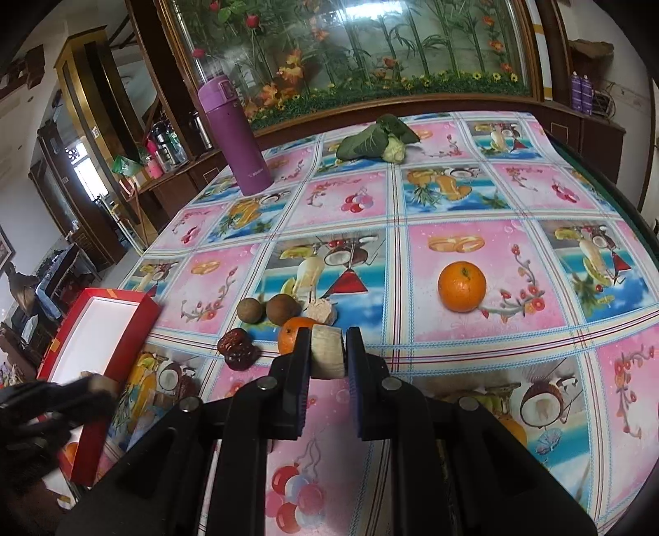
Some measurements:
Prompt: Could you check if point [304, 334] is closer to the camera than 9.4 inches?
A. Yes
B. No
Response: A.

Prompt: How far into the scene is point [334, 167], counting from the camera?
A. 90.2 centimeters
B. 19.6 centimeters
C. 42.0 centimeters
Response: C.

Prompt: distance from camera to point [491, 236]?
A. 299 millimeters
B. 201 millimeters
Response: B.

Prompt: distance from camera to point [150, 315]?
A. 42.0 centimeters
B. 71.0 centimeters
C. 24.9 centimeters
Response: C.

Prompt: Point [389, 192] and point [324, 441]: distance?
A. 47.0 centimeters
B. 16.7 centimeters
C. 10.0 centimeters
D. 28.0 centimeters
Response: D.

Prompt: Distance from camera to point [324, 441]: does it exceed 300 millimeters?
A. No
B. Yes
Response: A.

